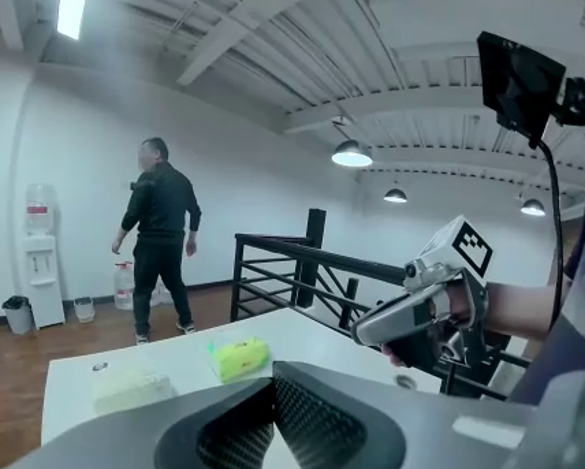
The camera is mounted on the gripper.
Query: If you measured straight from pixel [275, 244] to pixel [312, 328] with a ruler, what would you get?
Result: Straight-line distance, pixel [275, 244] to pixel [312, 328]: 0.77 meters.
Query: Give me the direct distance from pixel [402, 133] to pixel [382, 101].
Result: The distance of pixel [402, 133] from pixel [382, 101] is about 1.24 meters.
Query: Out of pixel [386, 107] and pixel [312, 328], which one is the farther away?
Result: Seen from the camera, of pixel [386, 107] and pixel [312, 328] the further one is pixel [386, 107].
